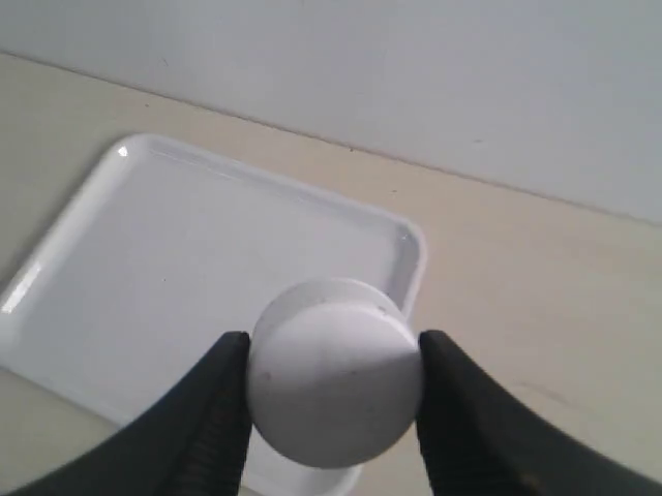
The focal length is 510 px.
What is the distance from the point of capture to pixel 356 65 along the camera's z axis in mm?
335

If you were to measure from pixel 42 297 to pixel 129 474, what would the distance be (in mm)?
344

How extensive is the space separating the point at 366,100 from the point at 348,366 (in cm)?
28.9

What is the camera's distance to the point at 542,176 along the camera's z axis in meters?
0.36

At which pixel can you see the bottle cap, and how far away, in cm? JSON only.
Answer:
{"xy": [333, 366], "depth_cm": 9.8}

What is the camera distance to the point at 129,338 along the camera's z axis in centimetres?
34.2

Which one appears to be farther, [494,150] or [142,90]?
[142,90]

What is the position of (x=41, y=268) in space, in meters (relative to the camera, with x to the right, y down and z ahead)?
(-0.206, 0.029, 0.369)

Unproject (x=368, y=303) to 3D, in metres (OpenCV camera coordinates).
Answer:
(0.008, 0.015, 0.103)

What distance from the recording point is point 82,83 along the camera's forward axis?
1.519 feet

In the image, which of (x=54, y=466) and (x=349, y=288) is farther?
(x=54, y=466)

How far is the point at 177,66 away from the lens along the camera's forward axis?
0.41 meters

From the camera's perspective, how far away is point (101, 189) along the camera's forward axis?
1.313 ft

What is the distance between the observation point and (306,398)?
0.283 ft

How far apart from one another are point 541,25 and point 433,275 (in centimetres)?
16.6

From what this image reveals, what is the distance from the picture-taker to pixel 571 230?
0.36 m

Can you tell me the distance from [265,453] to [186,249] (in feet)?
1.04

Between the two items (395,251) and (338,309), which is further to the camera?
(395,251)
